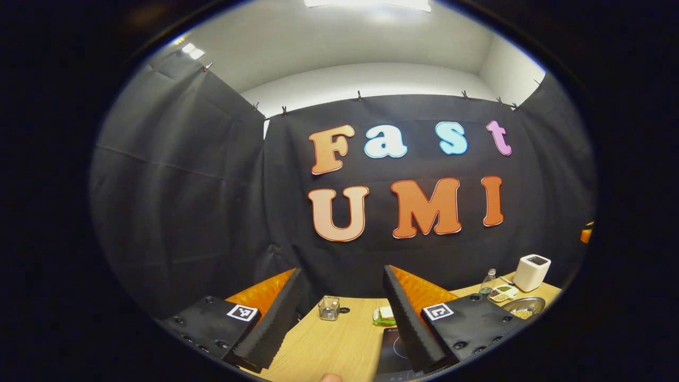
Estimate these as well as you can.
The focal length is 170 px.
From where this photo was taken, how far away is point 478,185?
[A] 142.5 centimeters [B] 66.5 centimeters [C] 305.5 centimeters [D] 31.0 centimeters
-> [B]
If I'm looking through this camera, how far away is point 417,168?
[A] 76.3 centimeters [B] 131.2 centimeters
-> [A]
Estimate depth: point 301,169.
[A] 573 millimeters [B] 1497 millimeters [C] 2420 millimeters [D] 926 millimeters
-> [D]
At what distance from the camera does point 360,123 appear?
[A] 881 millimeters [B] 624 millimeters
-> [A]
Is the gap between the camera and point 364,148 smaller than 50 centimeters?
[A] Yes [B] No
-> [B]
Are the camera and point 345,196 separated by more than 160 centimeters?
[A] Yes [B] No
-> [B]
